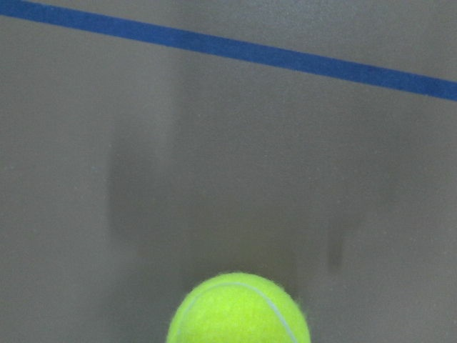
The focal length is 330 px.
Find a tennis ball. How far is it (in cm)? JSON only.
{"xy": [235, 307], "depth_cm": 14.3}
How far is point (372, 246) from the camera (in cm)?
19.1
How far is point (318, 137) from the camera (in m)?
0.185
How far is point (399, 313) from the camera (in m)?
0.194
